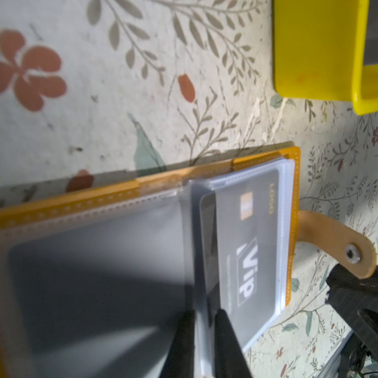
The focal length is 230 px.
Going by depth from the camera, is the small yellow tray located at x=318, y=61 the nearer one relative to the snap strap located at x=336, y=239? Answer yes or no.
yes
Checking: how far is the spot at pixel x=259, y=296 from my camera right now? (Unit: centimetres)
12.2 cm
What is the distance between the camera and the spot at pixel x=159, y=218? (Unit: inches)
3.2 in
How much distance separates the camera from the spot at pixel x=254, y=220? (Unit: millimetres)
108 mm
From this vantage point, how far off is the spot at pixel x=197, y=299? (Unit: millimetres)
96 mm
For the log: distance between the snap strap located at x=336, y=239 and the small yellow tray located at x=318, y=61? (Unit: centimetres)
8.8 cm
